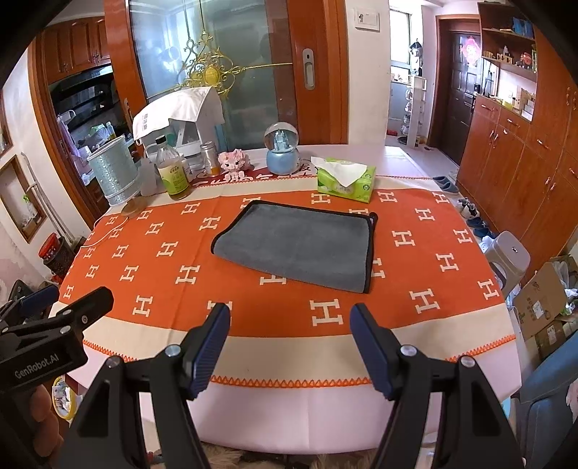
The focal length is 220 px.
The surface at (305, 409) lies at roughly 9 inches from the camera.
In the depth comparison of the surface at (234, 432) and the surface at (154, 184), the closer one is the surface at (234, 432).
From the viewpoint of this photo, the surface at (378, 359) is 3 inches away.
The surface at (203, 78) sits 23 inches from the camera.
